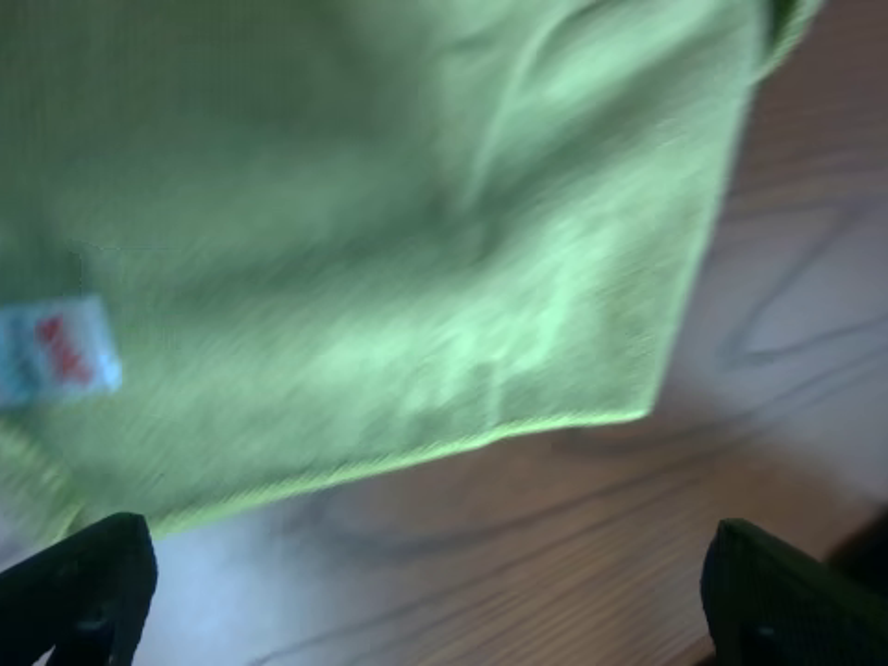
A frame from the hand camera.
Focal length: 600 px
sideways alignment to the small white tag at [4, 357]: left 9.4 centimeters
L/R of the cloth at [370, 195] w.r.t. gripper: left
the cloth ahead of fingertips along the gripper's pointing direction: 9.8 centimeters
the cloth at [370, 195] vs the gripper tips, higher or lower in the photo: higher
